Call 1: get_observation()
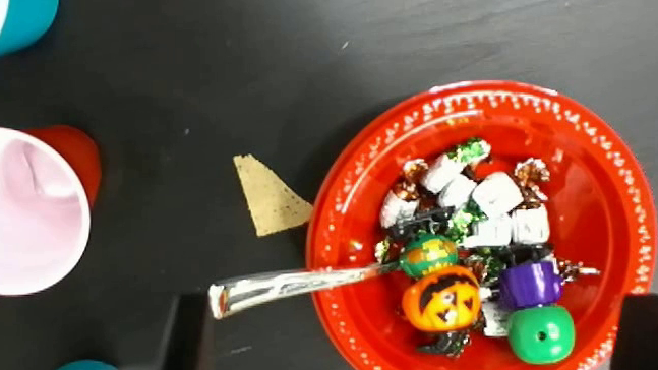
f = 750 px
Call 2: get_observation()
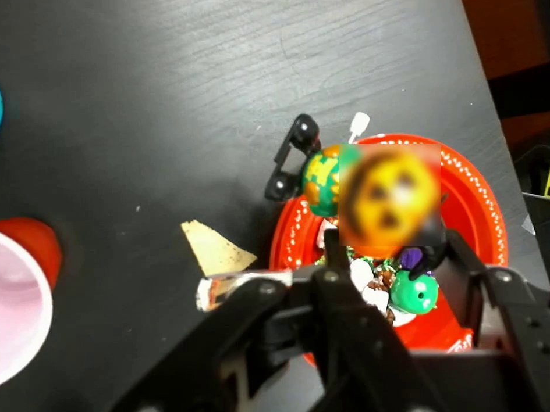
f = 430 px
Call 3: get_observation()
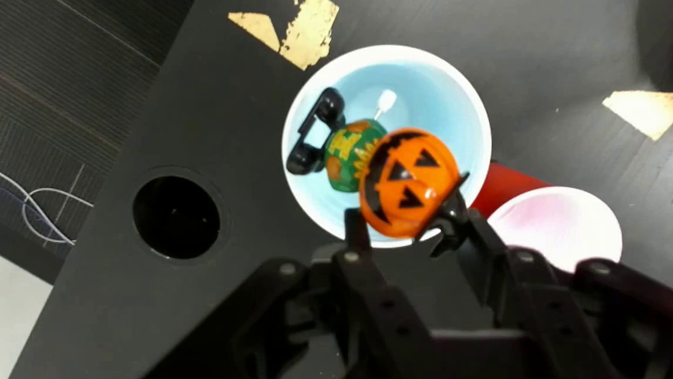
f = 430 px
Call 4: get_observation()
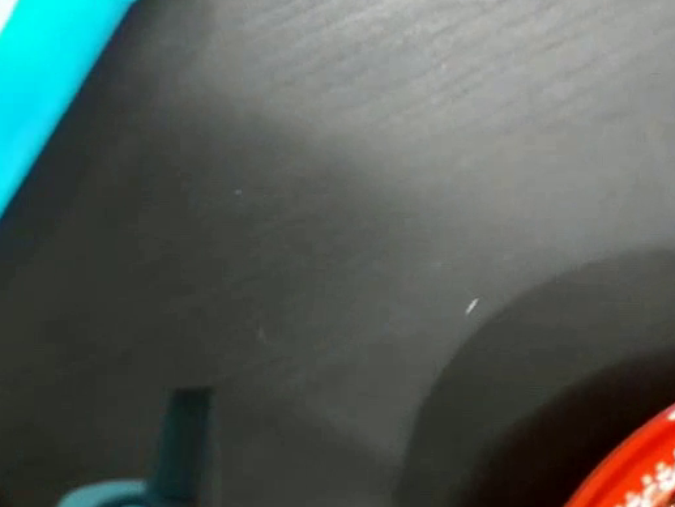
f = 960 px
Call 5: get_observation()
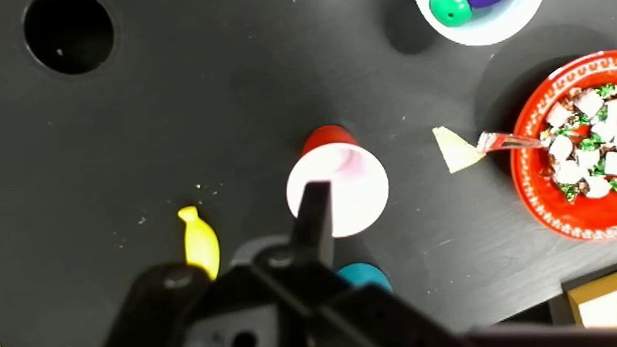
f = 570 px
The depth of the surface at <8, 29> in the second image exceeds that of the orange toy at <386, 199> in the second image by 13.7 cm.
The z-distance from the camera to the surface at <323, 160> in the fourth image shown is 27.9 cm.
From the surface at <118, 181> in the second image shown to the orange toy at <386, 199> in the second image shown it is 21.0 cm.
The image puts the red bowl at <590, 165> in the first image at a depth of 38.9 cm.
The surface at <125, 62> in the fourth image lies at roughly 26.8 cm from the camera.
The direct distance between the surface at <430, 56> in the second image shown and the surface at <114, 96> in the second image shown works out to 23.6 cm.
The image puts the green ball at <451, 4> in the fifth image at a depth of 41.6 cm.
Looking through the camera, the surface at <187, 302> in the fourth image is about 28.0 cm away.
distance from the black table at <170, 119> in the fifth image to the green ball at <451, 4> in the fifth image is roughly 26.9 cm
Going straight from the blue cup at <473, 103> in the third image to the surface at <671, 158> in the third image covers 21.3 cm.
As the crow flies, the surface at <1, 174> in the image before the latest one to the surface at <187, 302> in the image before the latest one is 6.9 cm.
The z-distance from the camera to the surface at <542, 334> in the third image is 8.7 cm.
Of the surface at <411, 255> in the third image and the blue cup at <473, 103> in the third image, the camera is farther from the surface at <411, 255> in the third image.
